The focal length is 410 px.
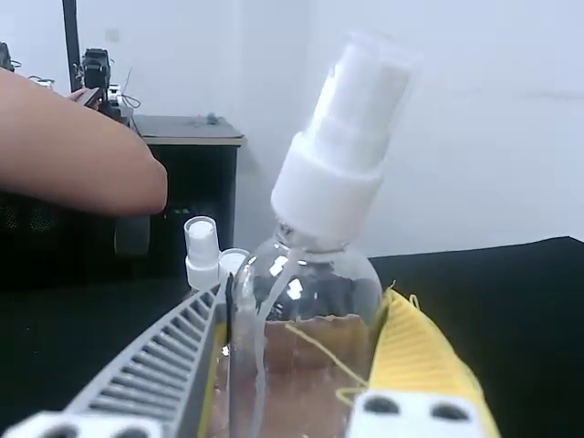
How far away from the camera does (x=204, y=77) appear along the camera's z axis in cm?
180.6

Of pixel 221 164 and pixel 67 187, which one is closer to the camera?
pixel 67 187

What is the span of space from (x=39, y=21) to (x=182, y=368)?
7.356ft

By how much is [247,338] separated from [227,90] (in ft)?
5.881

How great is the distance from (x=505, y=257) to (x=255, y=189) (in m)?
1.220

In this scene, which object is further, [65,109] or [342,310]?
[65,109]

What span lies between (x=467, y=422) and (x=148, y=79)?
80.13 inches

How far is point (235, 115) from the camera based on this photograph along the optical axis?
5.825 feet

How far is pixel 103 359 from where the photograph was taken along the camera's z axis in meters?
0.349

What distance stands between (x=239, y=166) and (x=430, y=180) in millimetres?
1018

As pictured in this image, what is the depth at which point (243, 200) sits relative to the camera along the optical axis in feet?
6.141

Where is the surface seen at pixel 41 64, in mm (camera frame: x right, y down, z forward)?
(-1096, -681, 1903)

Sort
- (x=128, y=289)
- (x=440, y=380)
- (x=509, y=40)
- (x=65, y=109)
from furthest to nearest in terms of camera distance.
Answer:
1. (x=509, y=40)
2. (x=128, y=289)
3. (x=65, y=109)
4. (x=440, y=380)

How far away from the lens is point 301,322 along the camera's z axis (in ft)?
0.335

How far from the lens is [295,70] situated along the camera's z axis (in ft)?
4.746

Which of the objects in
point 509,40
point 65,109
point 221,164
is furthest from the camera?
point 221,164

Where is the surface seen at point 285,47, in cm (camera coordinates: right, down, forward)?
(1.6, -58.7, 147.7)

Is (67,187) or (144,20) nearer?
(67,187)

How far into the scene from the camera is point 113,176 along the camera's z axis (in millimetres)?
413

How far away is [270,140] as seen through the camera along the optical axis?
5.331ft

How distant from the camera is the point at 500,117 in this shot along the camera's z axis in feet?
2.568

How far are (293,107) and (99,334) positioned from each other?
122.3 cm

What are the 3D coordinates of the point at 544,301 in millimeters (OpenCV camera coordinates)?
(327, 110, 515)
